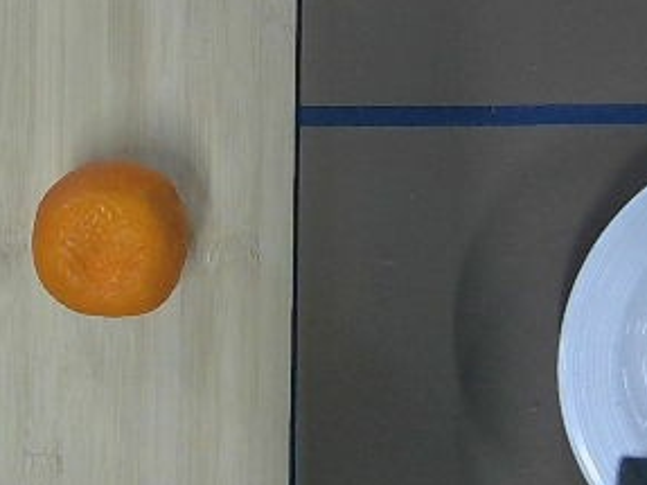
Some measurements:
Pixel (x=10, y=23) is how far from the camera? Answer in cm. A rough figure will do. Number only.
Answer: 50
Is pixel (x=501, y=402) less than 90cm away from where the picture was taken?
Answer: Yep
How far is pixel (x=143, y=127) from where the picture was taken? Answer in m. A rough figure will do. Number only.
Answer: 0.51
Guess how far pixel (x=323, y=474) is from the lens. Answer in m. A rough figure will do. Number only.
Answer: 0.55
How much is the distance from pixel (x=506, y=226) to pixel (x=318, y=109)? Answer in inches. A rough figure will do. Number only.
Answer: 4
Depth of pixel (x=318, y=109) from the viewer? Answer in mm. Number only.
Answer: 526
